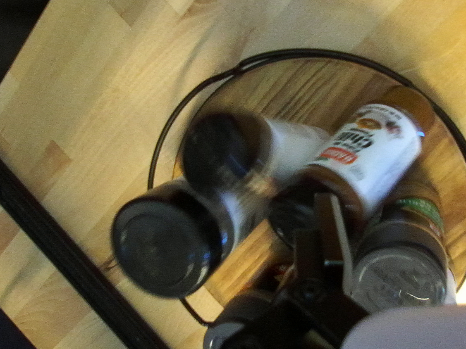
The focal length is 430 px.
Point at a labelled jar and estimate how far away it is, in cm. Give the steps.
Position in the image: (180, 229)
Endpoints: (146, 193), (221, 262)
Size in pixels = sqrt((221 - 146)^2 + (262 - 193)^2) = 102 px
True size ≈ 5.0 cm
Depth = focal length * true size / size in pixels = 430 * 5.0 / 102 = 21.1 cm
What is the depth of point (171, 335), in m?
0.426
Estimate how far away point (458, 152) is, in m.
0.280
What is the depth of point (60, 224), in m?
0.434
